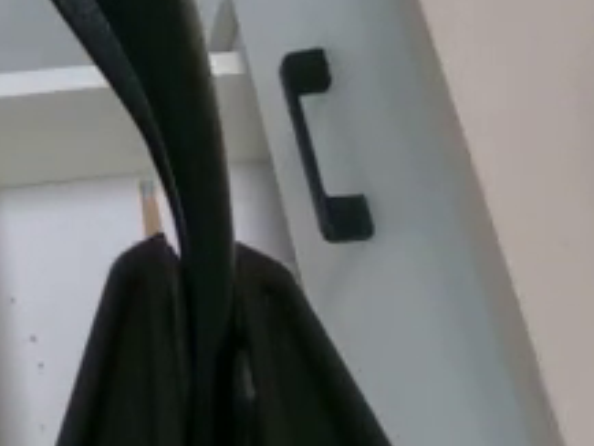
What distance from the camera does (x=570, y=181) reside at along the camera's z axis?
312mm

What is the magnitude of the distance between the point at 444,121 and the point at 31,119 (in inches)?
15.18

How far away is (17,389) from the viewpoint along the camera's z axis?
638mm

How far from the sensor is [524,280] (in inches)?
11.50

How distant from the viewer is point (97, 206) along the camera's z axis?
2.321 ft

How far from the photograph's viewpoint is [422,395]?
15.57 inches

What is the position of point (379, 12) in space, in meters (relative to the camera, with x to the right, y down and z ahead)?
(0.031, -0.088, 0.395)

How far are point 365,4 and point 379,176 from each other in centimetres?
7.6

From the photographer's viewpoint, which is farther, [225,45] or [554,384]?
[225,45]

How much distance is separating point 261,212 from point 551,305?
0.455m

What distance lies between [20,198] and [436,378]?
0.431 metres

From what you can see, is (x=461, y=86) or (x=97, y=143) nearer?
(x=461, y=86)

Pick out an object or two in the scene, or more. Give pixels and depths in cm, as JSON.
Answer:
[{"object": "open white drawer", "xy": [47, 283], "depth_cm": 67.5}]

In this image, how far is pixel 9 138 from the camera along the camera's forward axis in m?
0.632

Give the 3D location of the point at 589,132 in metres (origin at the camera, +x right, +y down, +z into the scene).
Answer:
(0.095, -0.029, 0.322)

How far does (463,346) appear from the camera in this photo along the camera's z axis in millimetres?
355

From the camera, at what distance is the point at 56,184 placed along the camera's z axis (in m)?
0.707

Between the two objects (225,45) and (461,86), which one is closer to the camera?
(461,86)
